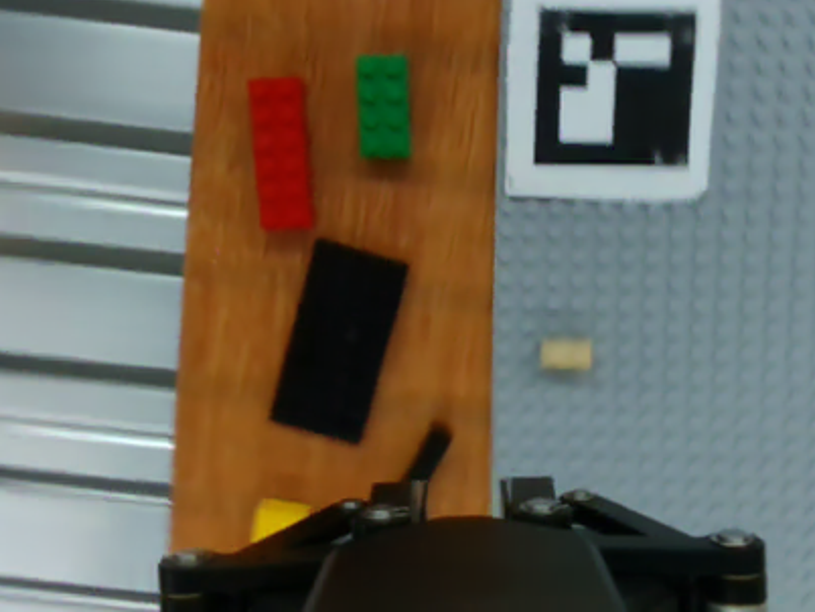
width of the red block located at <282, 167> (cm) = 1.7
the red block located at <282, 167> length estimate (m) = 0.047
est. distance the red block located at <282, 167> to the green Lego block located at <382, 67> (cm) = 4.4
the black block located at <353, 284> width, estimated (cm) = 3.2
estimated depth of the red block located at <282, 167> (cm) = 29.1
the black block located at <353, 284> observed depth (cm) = 30.1
